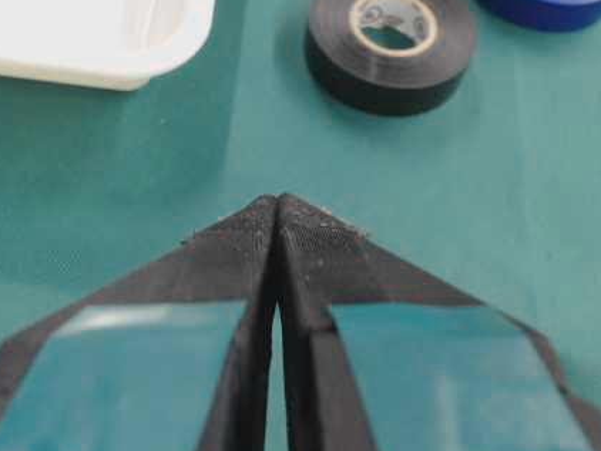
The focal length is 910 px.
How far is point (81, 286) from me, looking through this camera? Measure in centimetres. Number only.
30.3

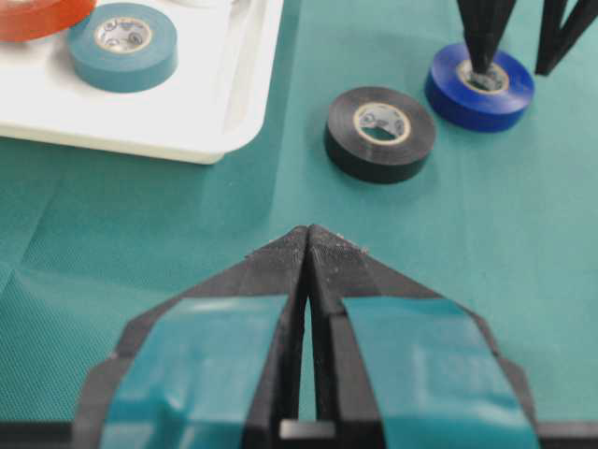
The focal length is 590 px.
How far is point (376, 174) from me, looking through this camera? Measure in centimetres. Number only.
28.5

